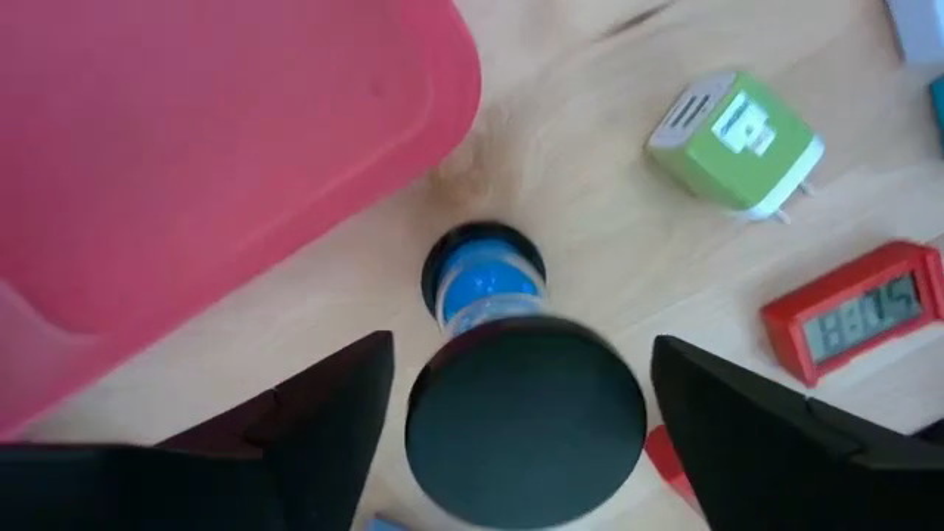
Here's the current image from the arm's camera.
Question: How wide must the gripper open to fit around the green-and-white plug block?
Answer: About 0.049 m.

Question: Estimate the distance that separates the red clock rectangle at x=865, y=309 and the upright black-capped bottle at x=508, y=375.
Answer: About 0.183 m.

